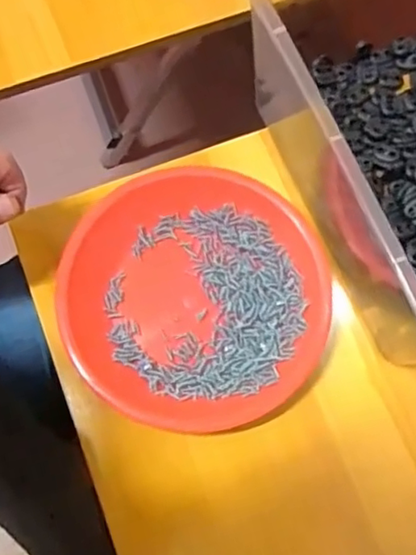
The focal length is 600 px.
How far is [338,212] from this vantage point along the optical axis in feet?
1.560

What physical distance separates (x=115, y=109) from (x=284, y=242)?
60.5cm

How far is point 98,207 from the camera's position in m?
0.463

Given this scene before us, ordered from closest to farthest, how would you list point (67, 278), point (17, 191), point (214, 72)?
point (17, 191), point (67, 278), point (214, 72)

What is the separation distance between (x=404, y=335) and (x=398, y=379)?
3.4 cm

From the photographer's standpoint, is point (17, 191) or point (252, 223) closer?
point (17, 191)

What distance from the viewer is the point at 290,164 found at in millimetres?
499

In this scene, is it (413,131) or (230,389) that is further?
(413,131)

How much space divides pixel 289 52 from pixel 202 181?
0.416ft

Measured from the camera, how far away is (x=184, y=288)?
462 mm

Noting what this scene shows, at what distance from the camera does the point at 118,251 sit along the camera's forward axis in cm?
46.4

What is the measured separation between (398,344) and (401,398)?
0.040 meters

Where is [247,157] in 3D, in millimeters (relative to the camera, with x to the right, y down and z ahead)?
(34, -101, 514)

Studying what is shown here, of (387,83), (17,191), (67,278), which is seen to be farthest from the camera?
(387,83)

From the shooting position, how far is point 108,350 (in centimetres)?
44.2

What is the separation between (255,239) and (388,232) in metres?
0.157

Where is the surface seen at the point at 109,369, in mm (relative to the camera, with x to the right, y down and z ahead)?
(-73, 67, 435)

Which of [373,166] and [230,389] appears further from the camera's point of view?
[373,166]

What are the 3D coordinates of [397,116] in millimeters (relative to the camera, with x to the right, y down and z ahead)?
(156, -132, 502)

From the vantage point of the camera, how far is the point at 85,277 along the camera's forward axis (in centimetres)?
45.7

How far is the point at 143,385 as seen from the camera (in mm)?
430

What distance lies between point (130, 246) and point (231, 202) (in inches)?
3.40

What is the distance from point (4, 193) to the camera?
397 millimetres
